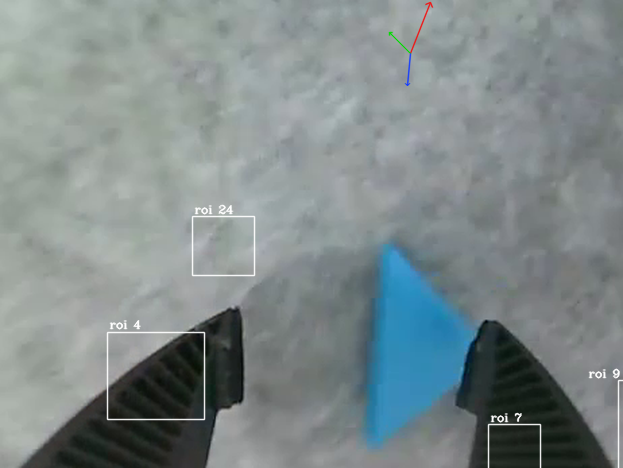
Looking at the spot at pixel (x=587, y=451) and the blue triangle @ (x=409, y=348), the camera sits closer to the spot at pixel (x=587, y=451).
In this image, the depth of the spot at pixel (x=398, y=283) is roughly 5.0 inches.
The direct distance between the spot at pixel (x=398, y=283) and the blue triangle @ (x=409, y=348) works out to 0.6 inches.
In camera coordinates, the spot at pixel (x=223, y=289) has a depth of 5.1 inches.
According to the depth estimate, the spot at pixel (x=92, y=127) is 4.4 inches from the camera.
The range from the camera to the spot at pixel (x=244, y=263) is 5.1 inches.
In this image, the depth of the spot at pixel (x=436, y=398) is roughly 5.4 inches.
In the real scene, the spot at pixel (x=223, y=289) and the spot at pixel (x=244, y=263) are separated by 0.3 inches, point to point.
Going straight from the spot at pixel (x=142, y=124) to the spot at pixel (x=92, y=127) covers 0.4 inches.
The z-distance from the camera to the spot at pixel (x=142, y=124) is 4.5 inches.
